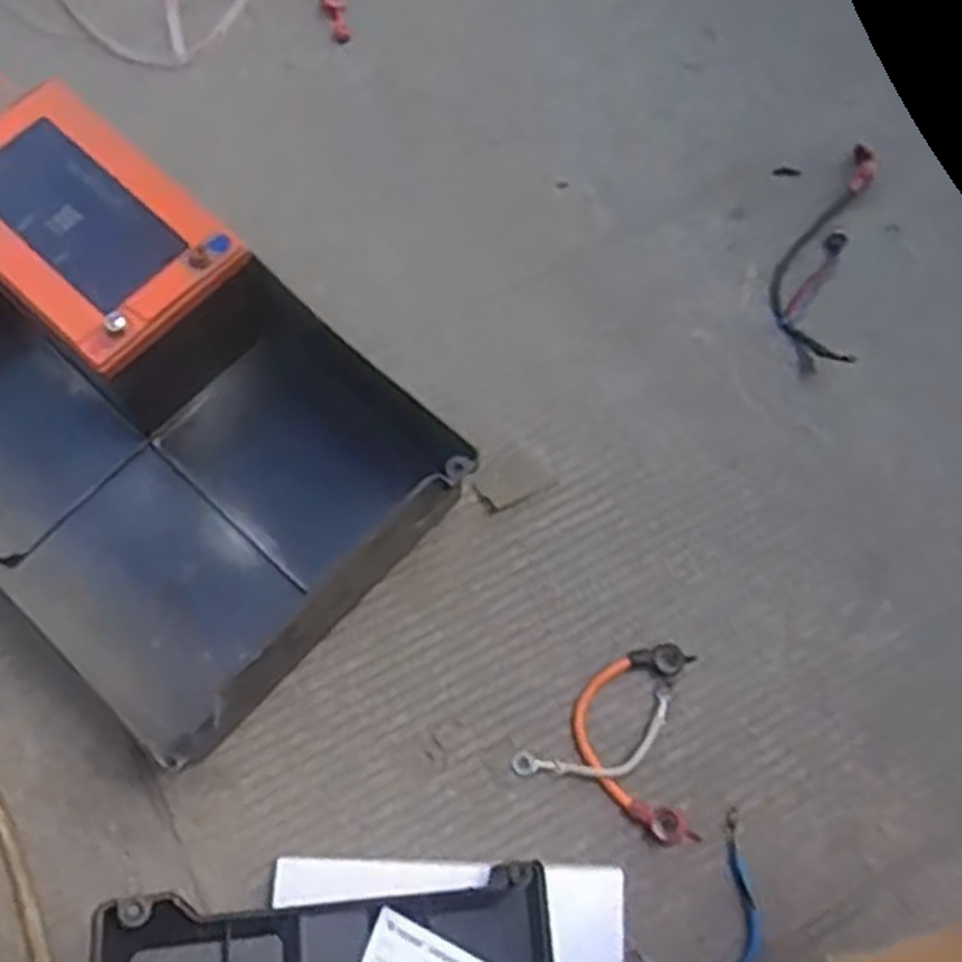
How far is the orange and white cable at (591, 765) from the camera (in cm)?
51.0
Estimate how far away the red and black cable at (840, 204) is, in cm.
60.4
